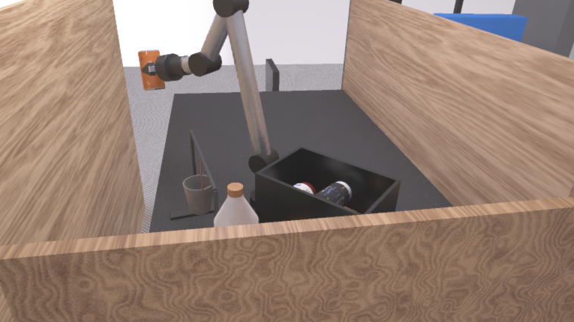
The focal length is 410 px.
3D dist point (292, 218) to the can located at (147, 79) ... 646 mm
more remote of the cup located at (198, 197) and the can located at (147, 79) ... the can
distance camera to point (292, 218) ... 983 mm
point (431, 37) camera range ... 1363 mm
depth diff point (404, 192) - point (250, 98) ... 249 mm
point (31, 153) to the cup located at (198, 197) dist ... 402 mm
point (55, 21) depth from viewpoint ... 1161 mm
